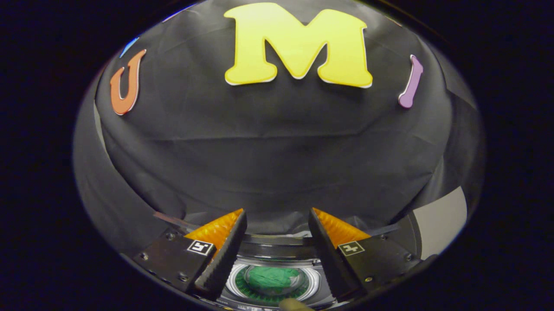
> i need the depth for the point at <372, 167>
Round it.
~48 centimeters.
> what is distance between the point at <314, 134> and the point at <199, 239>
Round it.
~37 centimeters.
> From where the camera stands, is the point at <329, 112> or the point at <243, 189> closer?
The point at <329, 112>.
